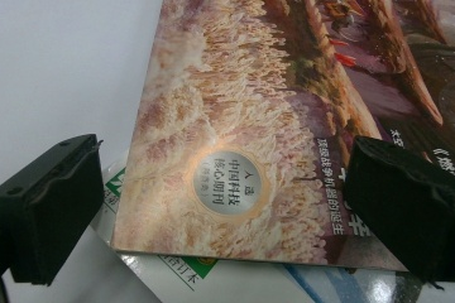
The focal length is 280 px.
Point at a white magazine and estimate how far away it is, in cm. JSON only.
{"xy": [187, 268], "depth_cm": 8.9}
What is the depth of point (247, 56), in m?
0.130
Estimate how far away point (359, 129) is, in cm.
11.5
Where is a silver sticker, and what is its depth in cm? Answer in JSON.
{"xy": [229, 186], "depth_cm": 9.8}
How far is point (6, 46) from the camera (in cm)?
15.1
